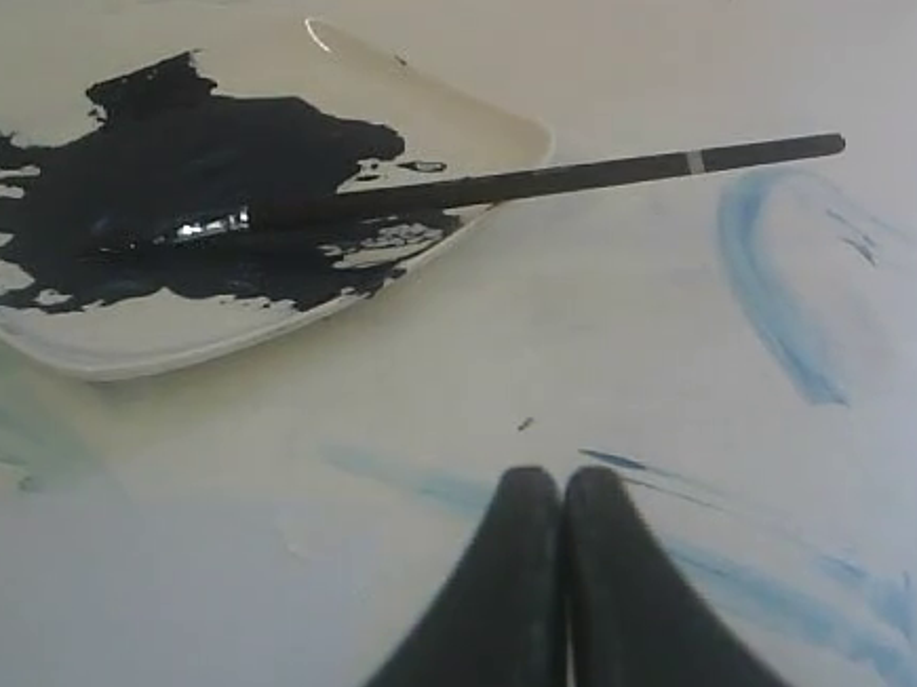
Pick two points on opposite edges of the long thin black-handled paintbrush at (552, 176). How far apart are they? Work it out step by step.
Real size ≈ 33.7 cm
Opposite edges: (92, 243), (837, 135)
Size in pixels = √((837 − 92)² + (243 − 135)²) = 753 px
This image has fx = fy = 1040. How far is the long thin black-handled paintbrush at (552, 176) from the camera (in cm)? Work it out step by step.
Distance from the camera = focal length × real size ÷ size in pixels = 1040 × 33.7 ÷ 753 = 46.5 cm
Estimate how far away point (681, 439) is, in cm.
34.0
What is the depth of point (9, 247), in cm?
43.8
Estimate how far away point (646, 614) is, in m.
0.085
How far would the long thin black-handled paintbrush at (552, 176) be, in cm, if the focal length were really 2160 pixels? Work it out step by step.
Distance from the camera = focal length × real size ÷ size in pixels = 2160 × 33.7 ÷ 753 = 96.7 cm
